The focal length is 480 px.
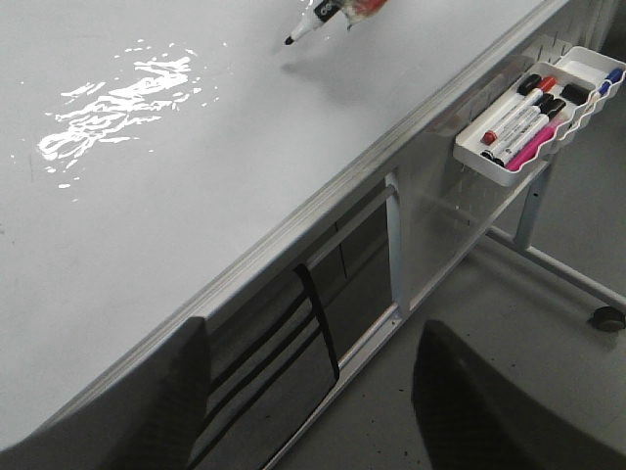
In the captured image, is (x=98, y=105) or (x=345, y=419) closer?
(x=98, y=105)

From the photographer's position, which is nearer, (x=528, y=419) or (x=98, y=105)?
(x=528, y=419)

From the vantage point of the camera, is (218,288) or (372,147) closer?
(218,288)

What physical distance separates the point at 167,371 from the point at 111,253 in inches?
9.38

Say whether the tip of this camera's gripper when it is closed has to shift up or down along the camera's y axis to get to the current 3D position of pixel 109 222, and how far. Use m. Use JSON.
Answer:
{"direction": "up", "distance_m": 0.028}

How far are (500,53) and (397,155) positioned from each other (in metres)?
0.150

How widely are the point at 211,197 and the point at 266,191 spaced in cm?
4.1

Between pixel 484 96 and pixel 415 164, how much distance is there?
0.458 feet

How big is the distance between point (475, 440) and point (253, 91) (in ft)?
0.971

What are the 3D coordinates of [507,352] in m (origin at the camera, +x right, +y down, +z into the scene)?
(0.439, 0.312, 1.104)

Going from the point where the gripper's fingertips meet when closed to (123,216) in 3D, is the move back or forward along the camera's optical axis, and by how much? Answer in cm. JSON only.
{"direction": "forward", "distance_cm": 18.7}

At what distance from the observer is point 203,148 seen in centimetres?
32.6

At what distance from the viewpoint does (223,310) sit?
0.348 metres

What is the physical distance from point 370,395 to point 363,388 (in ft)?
0.069

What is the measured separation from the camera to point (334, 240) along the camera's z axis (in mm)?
482

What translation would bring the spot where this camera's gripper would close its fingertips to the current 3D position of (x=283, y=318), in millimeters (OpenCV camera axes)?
(-29, 67, 351)

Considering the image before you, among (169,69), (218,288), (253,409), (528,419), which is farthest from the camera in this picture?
(253,409)

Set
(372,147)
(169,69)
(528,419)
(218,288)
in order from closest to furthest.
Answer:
(528,419)
(169,69)
(218,288)
(372,147)

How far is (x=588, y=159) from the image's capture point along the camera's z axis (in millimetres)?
1424

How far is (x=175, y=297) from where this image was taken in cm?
32.2

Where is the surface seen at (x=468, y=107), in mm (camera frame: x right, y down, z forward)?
(178, -124, 558)

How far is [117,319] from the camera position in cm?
30.5

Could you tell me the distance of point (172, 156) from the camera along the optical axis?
0.316 metres

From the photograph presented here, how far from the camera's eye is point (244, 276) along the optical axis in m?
0.344

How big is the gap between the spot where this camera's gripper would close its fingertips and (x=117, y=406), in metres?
0.052

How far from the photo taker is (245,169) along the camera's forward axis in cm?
34.1

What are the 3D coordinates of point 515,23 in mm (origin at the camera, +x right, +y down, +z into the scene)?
(194, -184, 468)
